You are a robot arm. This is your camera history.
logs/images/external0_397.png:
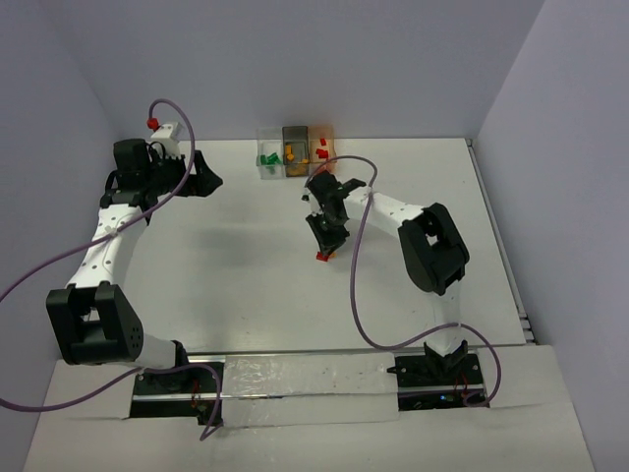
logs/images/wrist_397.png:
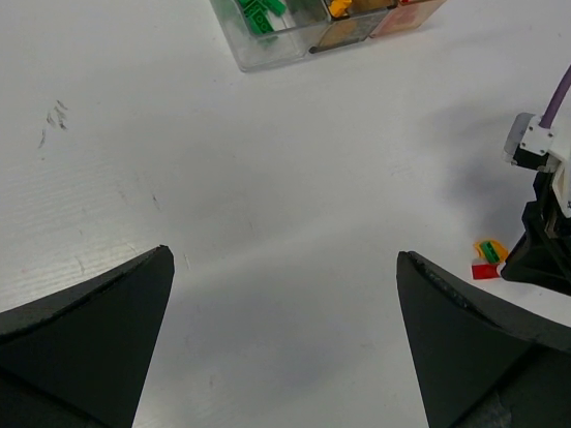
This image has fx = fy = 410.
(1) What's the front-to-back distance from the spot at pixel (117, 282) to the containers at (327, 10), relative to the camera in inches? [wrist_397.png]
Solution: 10.0 in
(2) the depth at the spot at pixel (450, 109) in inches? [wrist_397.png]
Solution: 18.4 in
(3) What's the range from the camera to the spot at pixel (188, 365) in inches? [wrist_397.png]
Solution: 13.3 in
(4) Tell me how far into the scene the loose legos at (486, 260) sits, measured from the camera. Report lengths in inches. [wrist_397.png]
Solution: 17.3 in
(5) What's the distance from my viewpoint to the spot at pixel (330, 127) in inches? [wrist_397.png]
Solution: 16.4 in
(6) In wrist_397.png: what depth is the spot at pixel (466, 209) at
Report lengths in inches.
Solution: 17.6 in
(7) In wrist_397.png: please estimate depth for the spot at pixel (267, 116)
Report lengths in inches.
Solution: 15.7 in
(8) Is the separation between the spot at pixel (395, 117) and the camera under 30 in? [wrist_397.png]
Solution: Yes
